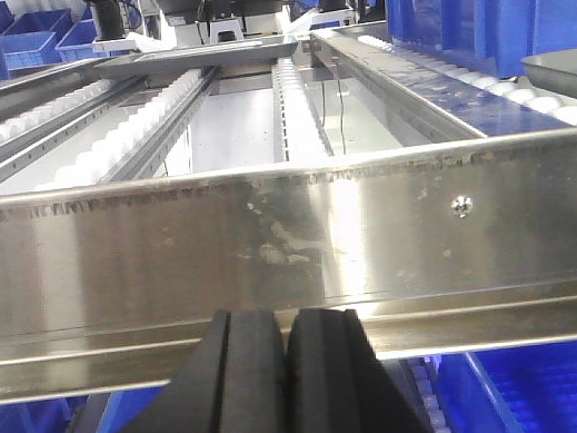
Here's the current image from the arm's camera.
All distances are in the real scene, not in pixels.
Between the spot at pixel (399, 330) and the spot at pixel (25, 303), the distance is 162 millimeters.
Between the spot at pixel (409, 29) and the spot at pixel (264, 286), the distance is 647 millimeters.
Between the spot at pixel (9, 125) and the spot at pixel (269, 405), the distance is 578 millimeters.
The distance between the camera and the spot at pixel (304, 431) comes out to 75 millimeters.
